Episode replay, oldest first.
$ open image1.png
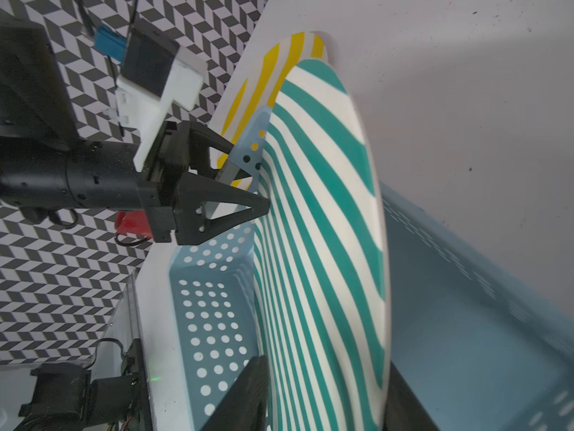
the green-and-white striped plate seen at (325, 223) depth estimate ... 4.3 in
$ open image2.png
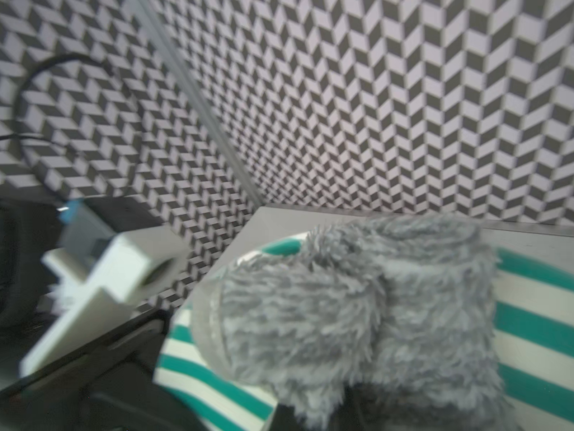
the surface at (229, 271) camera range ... 2.8 in
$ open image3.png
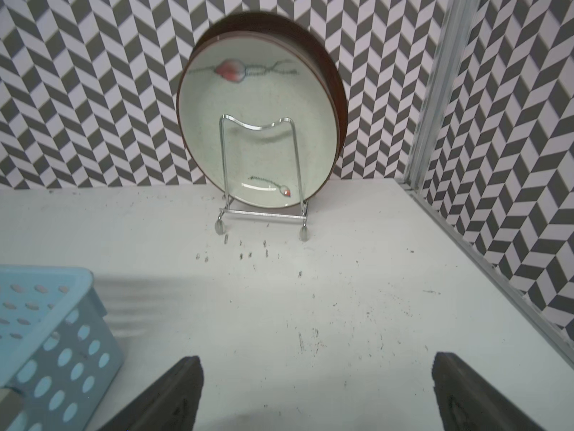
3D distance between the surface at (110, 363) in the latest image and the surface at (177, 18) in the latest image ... 15.4 in
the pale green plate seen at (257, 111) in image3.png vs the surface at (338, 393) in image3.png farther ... the pale green plate seen at (257, 111) in image3.png
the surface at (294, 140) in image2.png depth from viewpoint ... 20.8 in
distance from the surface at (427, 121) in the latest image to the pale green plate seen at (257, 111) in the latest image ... 13.7 in
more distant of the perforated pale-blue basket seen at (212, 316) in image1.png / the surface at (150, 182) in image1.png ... the perforated pale-blue basket seen at (212, 316) in image1.png
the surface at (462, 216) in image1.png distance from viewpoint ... 6.6 in
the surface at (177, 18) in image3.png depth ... 13.6 in
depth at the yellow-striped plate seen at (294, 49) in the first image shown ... 15.3 in
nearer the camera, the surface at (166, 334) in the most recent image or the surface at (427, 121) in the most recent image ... the surface at (166, 334) in the most recent image
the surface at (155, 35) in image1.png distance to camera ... 6.0 in
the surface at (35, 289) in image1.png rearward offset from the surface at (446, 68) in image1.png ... 14.2 in
